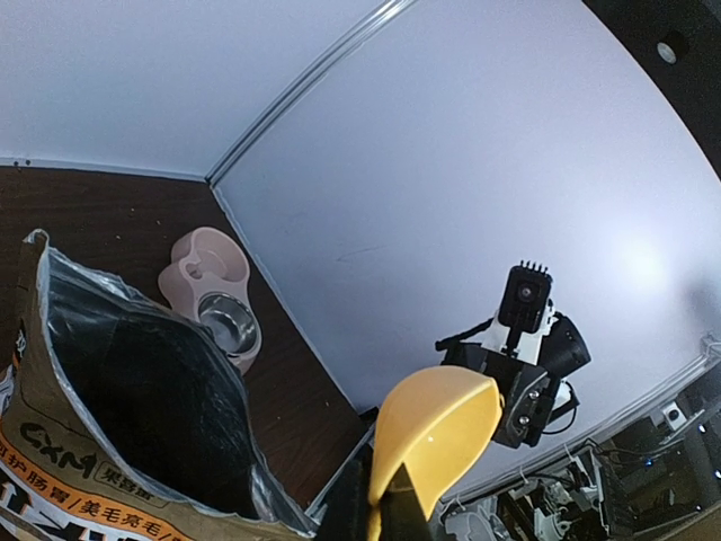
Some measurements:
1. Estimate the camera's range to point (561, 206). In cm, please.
The depth is 66.9 cm.
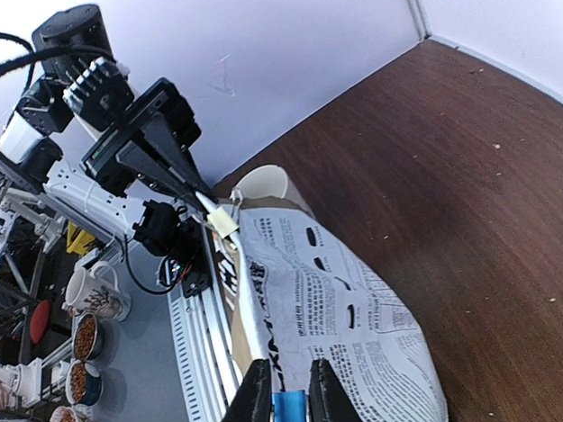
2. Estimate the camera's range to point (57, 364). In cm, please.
The depth is 66.7 cm.
